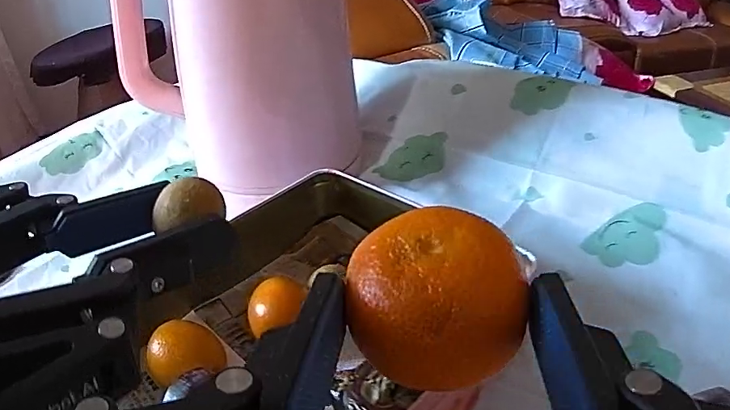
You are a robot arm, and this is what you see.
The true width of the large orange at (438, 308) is 0.042 meters.
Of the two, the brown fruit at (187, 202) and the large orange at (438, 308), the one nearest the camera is the large orange.
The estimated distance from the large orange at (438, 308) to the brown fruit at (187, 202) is 0.104 meters.
